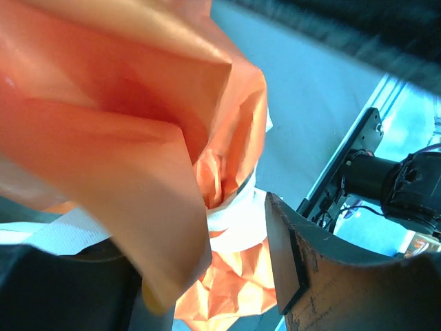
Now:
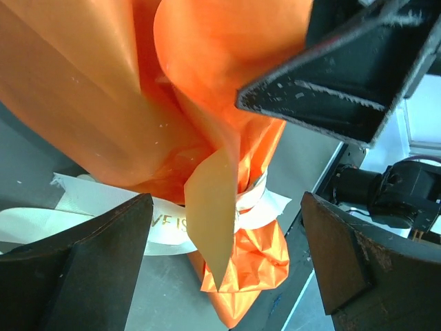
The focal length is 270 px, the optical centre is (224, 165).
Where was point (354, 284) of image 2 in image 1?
on the gripper
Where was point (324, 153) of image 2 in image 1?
[333, 137]
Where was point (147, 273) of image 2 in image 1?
hidden
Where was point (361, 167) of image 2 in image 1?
[376, 153]
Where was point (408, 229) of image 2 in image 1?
[429, 236]
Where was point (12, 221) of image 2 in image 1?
out of view
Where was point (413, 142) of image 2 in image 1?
[438, 119]
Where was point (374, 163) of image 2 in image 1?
[392, 148]
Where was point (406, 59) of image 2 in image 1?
moved
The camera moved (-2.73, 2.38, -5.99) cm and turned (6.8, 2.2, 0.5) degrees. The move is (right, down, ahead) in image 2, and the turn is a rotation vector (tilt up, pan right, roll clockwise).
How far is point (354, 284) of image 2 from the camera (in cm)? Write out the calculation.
Match in image 1: it moves with the camera, so can't triangulate
Estimated depth ≈ 8.9 cm
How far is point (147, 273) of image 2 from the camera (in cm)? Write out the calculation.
Match in image 1: hidden, so can't triangulate
Estimated depth ≈ 25.0 cm
